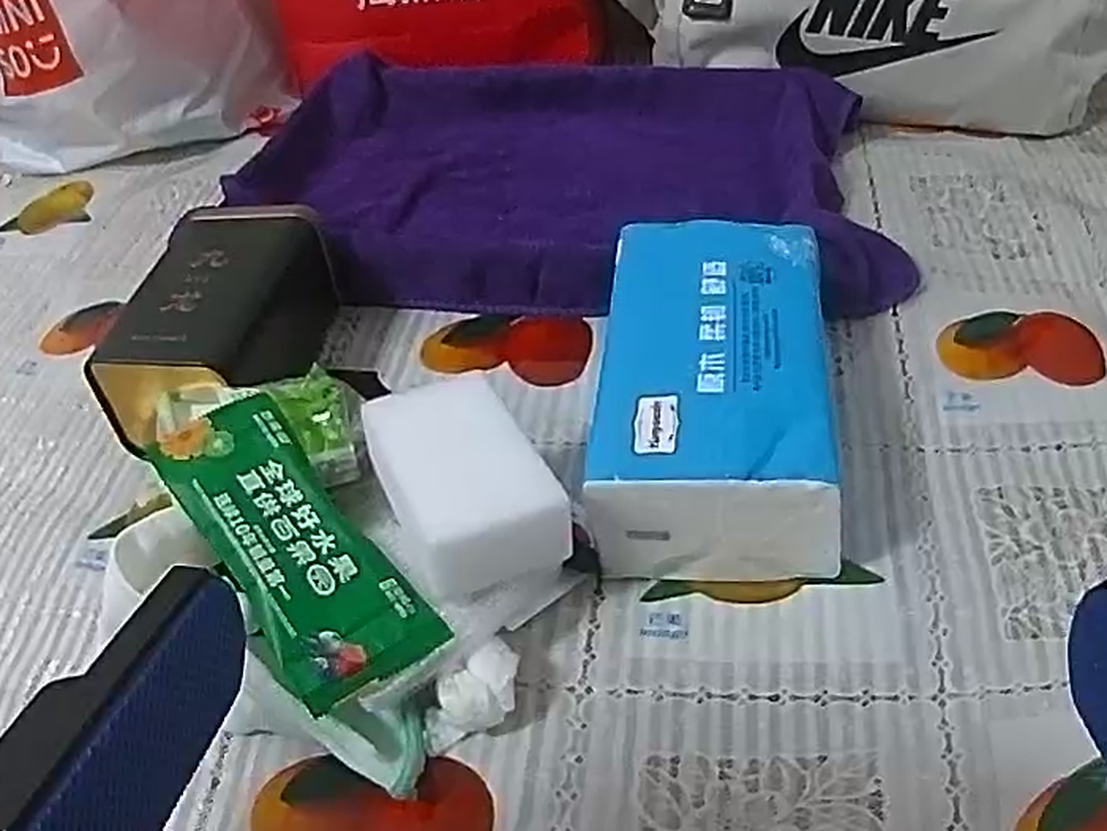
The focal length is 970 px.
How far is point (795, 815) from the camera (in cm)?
27.1
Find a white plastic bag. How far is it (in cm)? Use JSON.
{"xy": [98, 33], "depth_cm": 55.4}
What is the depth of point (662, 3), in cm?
63.4
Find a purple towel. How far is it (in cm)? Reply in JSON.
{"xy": [493, 190], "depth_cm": 57.0}
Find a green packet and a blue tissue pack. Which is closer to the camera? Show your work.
Green packet: at (343, 624), depth ≈ 29.4 cm
Blue tissue pack: at (712, 454), depth ≈ 32.5 cm
Comparison: 29.4 < 32.5
Closer to the camera: green packet
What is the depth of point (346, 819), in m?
0.273
